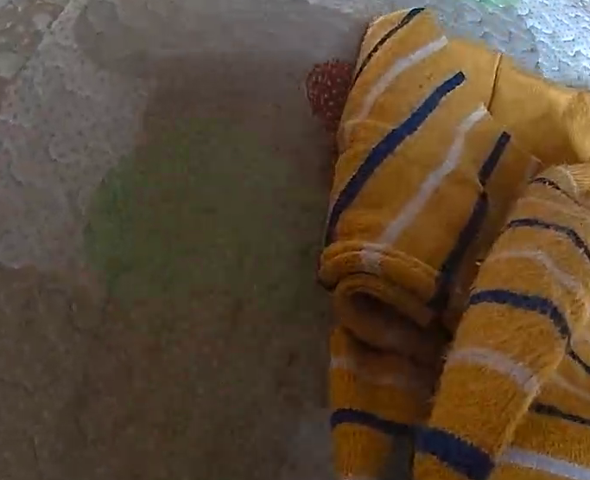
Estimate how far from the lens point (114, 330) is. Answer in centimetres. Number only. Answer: 15.9
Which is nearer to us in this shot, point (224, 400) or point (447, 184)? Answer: point (224, 400)
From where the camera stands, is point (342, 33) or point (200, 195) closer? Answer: point (200, 195)
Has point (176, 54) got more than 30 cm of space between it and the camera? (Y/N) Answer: N
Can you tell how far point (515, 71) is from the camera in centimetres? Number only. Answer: 26.8
